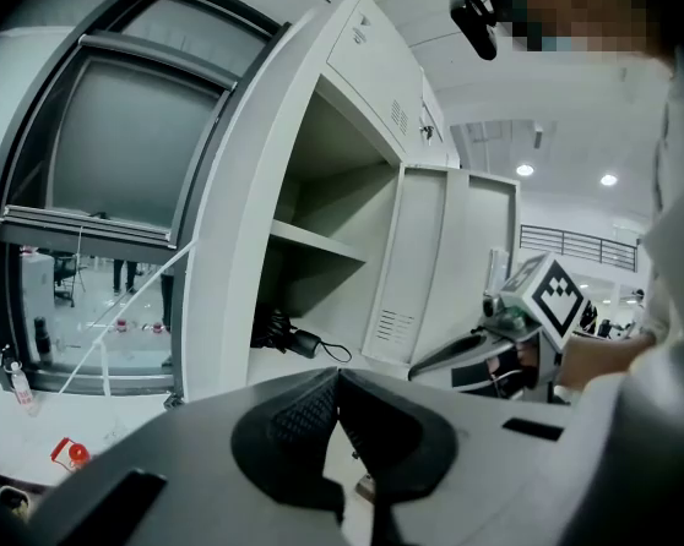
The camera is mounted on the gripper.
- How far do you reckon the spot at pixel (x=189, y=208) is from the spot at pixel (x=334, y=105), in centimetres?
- about 67.3cm
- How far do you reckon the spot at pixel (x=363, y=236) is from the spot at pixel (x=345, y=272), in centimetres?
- about 9.6cm
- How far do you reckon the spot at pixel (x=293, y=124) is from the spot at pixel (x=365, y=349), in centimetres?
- about 40.0cm
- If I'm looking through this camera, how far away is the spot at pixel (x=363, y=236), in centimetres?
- about 42.8cm
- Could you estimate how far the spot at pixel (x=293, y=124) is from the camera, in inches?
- about 6.7in
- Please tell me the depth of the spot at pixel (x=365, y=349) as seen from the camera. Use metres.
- about 0.373m
